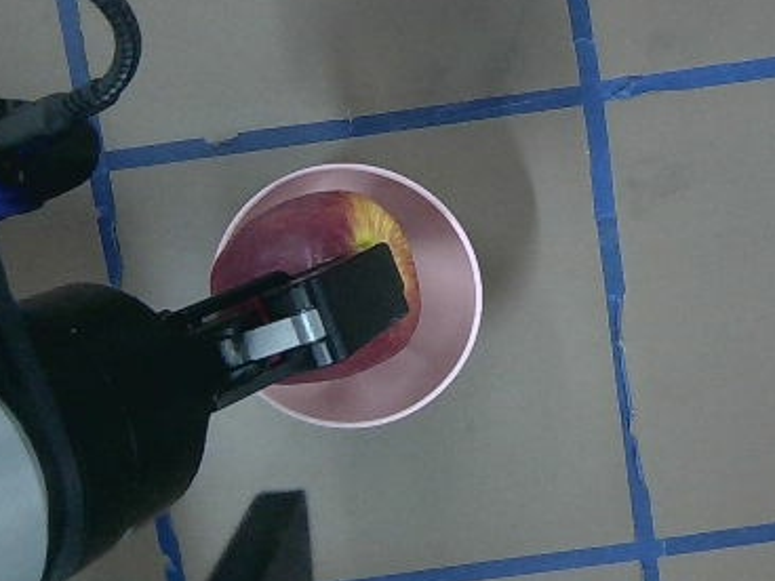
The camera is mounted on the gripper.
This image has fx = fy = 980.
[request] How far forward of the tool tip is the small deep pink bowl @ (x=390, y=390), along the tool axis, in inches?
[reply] Around 10.8 inches forward.
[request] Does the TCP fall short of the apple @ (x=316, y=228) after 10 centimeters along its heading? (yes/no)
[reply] yes
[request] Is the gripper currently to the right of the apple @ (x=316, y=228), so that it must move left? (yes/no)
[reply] yes
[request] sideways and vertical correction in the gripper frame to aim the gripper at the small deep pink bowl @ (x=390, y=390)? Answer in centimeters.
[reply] Move the gripper 7.7 centimeters to the left and 7.7 centimeters down.
